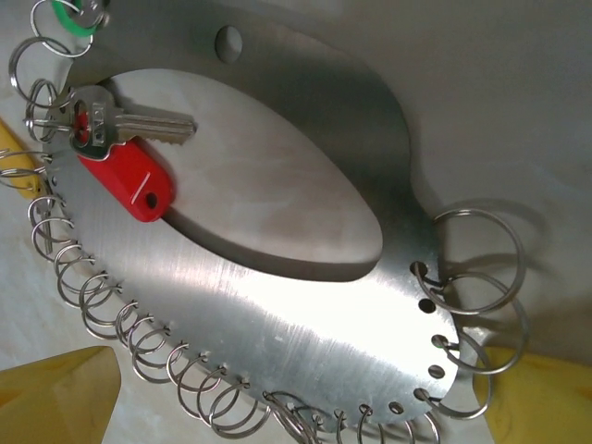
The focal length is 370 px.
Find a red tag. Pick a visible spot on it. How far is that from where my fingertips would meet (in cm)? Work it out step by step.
Where the fingertips would meet: at (298, 363), depth ≈ 9.3 cm
Red tag: at (132, 176), depth ≈ 12.2 cm
Forward = object depth - fingertip depth = 12.2 - 9.3 = 2.9 cm
Right of the fingertips ≈ -5.5 cm
Down from the fingertips ≈ -5.2 cm
Total distance = √(forward² + right² + down²) = √(2.9² + (-5.5)² + (-5.2)²) = 8.1 cm
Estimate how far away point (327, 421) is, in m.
0.122
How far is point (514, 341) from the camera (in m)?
0.086
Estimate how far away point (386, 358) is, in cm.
10.2
